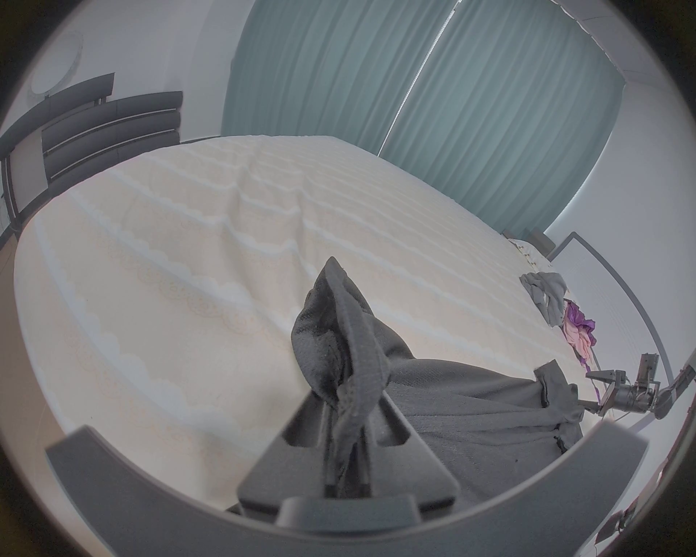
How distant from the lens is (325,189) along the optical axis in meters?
0.335

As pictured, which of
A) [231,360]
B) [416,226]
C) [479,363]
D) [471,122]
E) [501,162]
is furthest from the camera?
[501,162]

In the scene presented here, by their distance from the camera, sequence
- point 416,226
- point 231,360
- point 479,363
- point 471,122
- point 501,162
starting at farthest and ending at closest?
1. point 501,162
2. point 471,122
3. point 416,226
4. point 479,363
5. point 231,360

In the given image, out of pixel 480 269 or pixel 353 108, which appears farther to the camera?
pixel 353 108

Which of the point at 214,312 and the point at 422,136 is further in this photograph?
the point at 422,136

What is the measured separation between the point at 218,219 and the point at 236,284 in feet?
0.308

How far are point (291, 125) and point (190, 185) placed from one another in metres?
1.625

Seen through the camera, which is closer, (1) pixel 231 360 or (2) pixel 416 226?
(1) pixel 231 360

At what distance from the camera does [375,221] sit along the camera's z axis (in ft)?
1.049

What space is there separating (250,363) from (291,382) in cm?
2.9

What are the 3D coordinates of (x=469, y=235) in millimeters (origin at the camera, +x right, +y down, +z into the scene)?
(421, -150, 572)

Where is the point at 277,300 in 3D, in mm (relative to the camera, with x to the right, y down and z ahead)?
(-56, 17, 145)

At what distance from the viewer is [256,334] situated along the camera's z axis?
12.0cm

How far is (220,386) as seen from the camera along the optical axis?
3.50 inches

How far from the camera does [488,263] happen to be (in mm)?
463

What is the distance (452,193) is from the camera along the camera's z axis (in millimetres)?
1345

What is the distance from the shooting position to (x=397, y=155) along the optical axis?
126.7 centimetres

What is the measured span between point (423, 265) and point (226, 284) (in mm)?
263

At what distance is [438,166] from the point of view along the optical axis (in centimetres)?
124.6

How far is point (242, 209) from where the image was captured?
20.3cm

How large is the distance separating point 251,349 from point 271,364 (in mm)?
17

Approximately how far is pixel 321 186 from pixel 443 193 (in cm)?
142.9

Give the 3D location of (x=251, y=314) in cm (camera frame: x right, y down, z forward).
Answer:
(-7.0, 2.6, 12.8)
